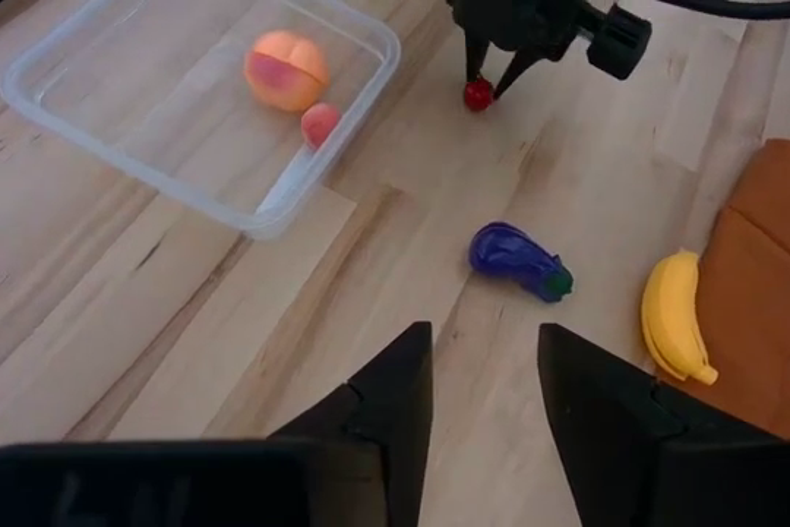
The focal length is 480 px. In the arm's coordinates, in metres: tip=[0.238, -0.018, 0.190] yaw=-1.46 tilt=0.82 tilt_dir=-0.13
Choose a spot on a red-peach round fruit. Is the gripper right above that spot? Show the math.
Red-peach round fruit: pixel (287, 69)
Where the gripper would land: (383, 436)
Offset right in the image ≈ -0.082 m
Offset up in the image ≈ 0.216 m
Image right, in the arm's axes = (cos(yaw), sin(yaw)) = (cos(-1.46), sin(-1.46)) = (0.111, -0.994)
Image up, in the arm's axes = (-sin(yaw), cos(yaw)) = (0.994, 0.111)
Move = offset right × image right + offset up × image up = -0.082 × (0.111, -0.994) + 0.216 × (0.994, 0.111) = (0.206, 0.105) m
Goal = tip + move = (0.238, -0.018) + (0.206, 0.105) = (0.444, 0.087) m
Distance to move = √(0.206² + 0.105²) = 0.231 m
Lined up (within 0.02 m)? 0.231 ≥ 0.02, so no
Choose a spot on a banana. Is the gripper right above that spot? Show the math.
Banana: pixel (673, 316)
Where the gripper would land: (383, 436)
Offset right in the image ≈ 0.187 m
Offset up in the image ≈ 0.077 m
Image right, in the arm's axes = (cos(yaw), sin(yaw)) = (cos(-1.46), sin(-1.46)) = (0.111, -0.994)
Image up, in the arm's axes = (-sin(yaw), cos(yaw)) = (0.994, 0.111)
Move = offset right × image right + offset up × image up = 0.187 × (0.111, -0.994) + 0.077 × (0.994, 0.111) = (0.097, -0.177) m
Goal = tip + move = (0.238, -0.018) + (0.097, -0.177) = (0.335, -0.195) m
Distance to move = √(0.097² + (-0.177)²) = 0.202 m
Lined up (within 0.02 m)? 0.202 ≥ 0.02, so no
